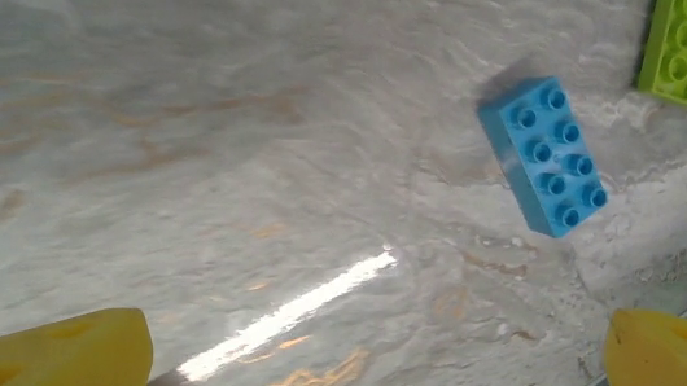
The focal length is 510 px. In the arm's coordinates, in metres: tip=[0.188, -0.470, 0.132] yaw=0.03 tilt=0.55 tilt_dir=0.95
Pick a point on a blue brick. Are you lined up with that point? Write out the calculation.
Blue brick: at (541, 154)
Going straight down, the gripper lands at: (277, 230)
Offset right in the image ≈ 0.106 m
Offset up in the image ≈ 0.029 m
Image right, in the arm's axes = (cos(yaw), sin(yaw)) = (cos(0.03), sin(0.03)) = (1.000, 0.030)
Image up, in the arm's axes = (-sin(yaw), cos(yaw)) = (-0.030, 1.000)
Move = offset right * image right + offset up * image up = 0.106 * (1.000, 0.030) + 0.029 * (-0.030, 1.000) = (0.105, 0.032) m
Goal = tip + move = (0.188, -0.470) + (0.105, 0.032) = (0.293, -0.438) m
Distance to move = sqrt(0.105^2 + 0.032^2) = 0.110 m
Lined up (within 0.02 m)? 0.110 >= 0.02, so no
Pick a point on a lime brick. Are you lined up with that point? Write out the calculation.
Lime brick: at (679, 36)
Going straight down, the gripper lands at: (277, 230)
Offset right in the image ≈ 0.196 m
Offset up in the image ≈ 0.085 m
Image right, in the arm's axes = (cos(yaw), sin(yaw)) = (cos(0.03), sin(0.03)) = (1.000, 0.030)
Image up, in the arm's axes = (-sin(yaw), cos(yaw)) = (-0.030, 1.000)
Move = offset right * image right + offset up * image up = 0.196 * (1.000, 0.030) + 0.085 * (-0.030, 1.000) = (0.193, 0.091) m
Goal = tip + move = (0.188, -0.470) + (0.193, 0.091) = (0.381, -0.379) m
Distance to move = sqrt(0.193^2 + 0.091^2) = 0.213 m
Lined up (within 0.02 m)? 0.213 >= 0.02, so no
